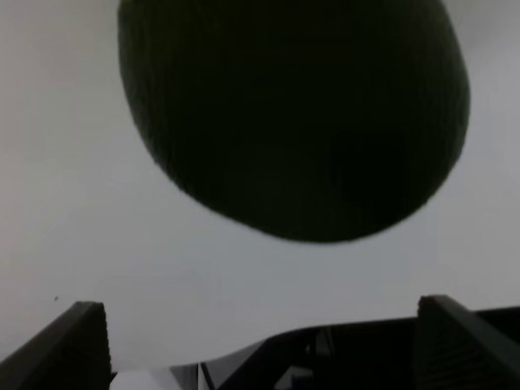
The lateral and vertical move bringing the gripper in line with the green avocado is 0.2 inches right and 2.1 inches up.
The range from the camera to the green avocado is 3.6 inches.
